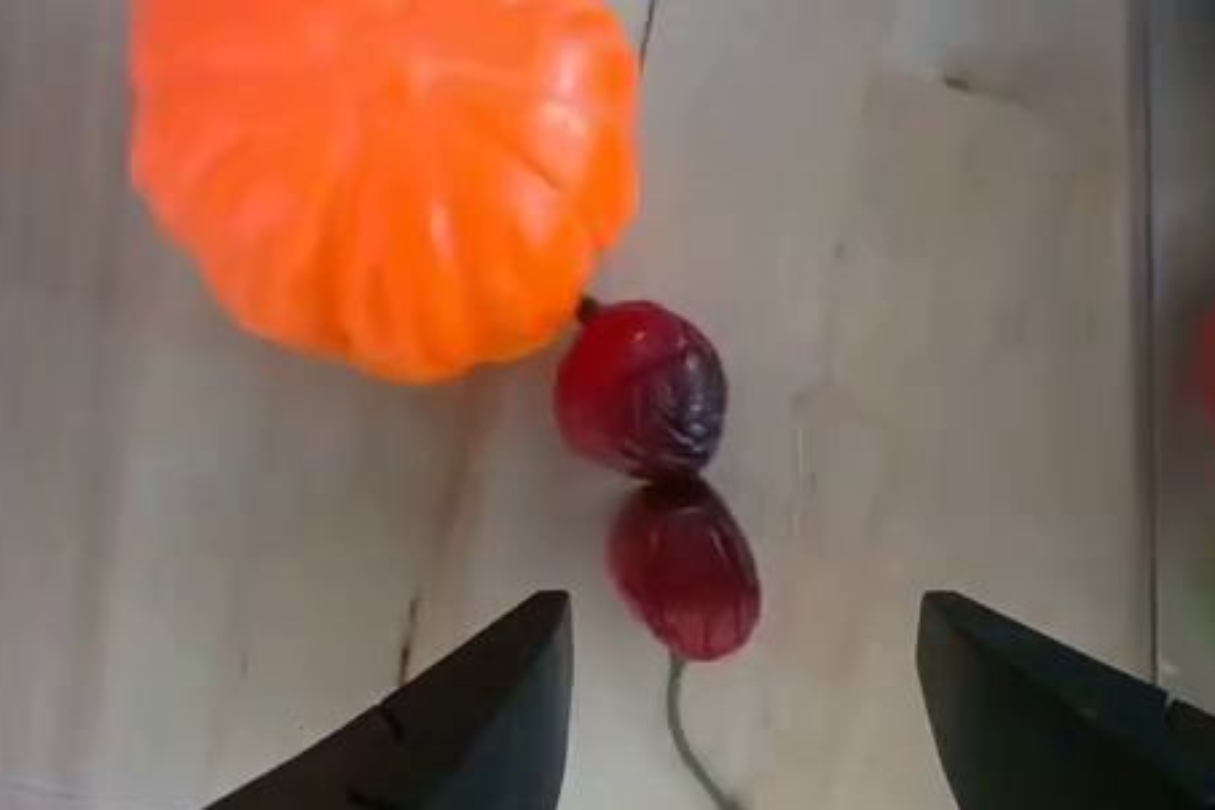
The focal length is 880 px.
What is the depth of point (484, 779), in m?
0.070
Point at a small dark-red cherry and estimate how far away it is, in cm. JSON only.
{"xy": [639, 392], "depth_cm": 10.5}
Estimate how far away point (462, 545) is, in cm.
11.9
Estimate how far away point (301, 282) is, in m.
0.084
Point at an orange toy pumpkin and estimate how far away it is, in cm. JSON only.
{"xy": [382, 162], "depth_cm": 8.0}
